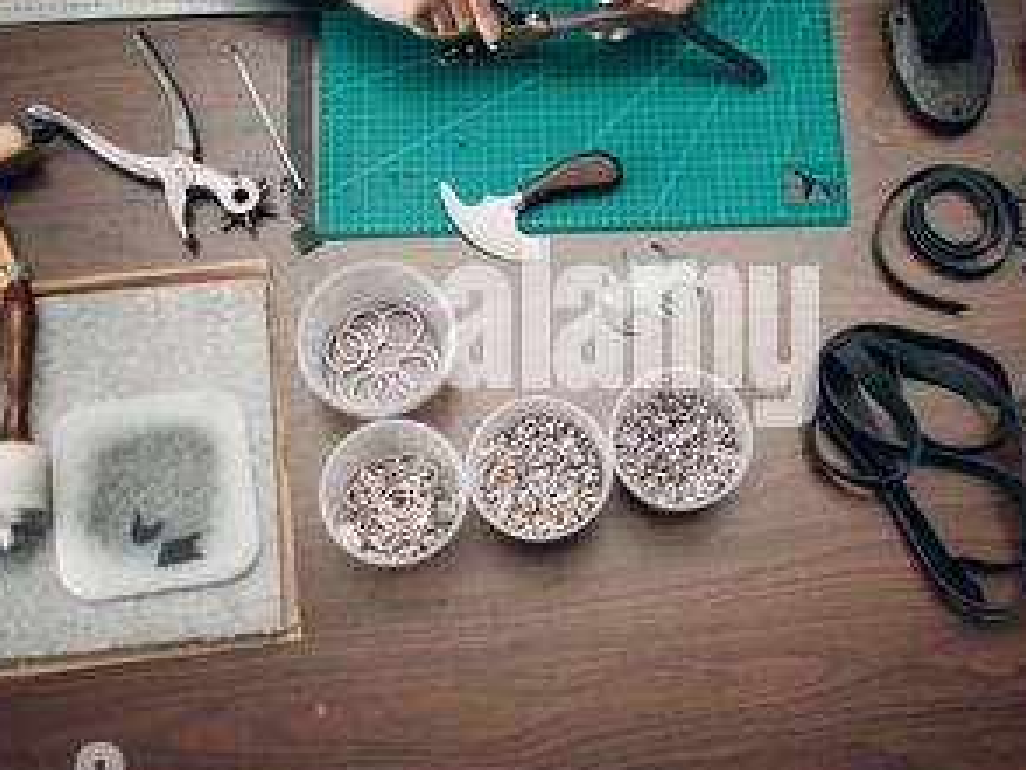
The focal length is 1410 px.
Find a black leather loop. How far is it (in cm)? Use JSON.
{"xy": [915, 449], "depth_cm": 112.0}
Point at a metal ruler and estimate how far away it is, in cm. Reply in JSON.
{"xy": [155, 5], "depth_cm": 120.6}
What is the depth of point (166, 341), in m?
1.133
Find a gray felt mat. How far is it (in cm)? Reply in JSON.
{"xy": [64, 383], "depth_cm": 111.7}
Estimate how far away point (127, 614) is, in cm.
108.1
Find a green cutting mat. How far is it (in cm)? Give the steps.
Location: (597, 96)
Endpoints: (323, 117), (828, 68)
Size in pixels = √((828 - 323)² + (117 - 68)²) = 507 px
Real size ≈ 43.5 cm
Depth = focal length × real size / size in pixels = 1410 × 43.5 / 507 = 121.0 cm
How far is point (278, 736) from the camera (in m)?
1.072
